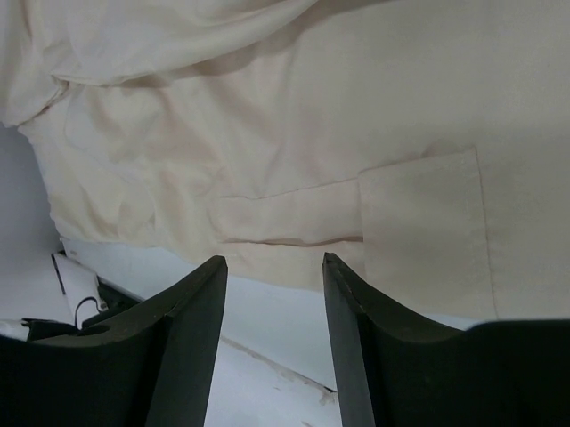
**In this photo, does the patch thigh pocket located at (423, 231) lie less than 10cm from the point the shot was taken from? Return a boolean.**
false

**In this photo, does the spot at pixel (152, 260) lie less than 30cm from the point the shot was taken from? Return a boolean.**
false

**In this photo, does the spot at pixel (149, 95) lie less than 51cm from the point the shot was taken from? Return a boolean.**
true

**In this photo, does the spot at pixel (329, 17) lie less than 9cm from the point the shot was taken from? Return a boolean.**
false

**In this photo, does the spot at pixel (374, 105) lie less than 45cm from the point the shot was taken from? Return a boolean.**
true

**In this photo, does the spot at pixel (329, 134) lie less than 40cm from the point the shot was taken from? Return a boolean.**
true

